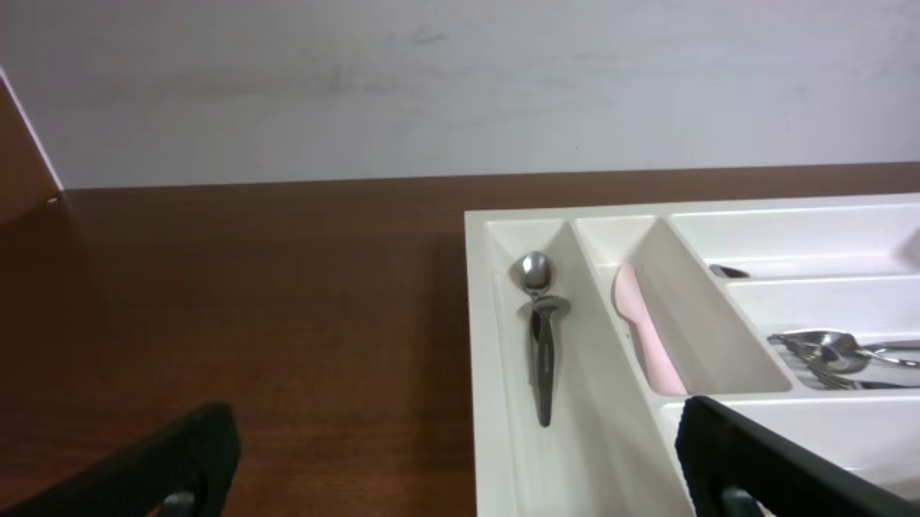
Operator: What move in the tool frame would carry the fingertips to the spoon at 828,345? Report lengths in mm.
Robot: 252 right, then 120 down, then 188 forward
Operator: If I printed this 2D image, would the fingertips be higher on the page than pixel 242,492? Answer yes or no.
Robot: yes
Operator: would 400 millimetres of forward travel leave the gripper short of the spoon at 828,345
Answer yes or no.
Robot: no
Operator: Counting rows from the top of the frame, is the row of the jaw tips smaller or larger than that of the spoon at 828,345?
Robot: larger
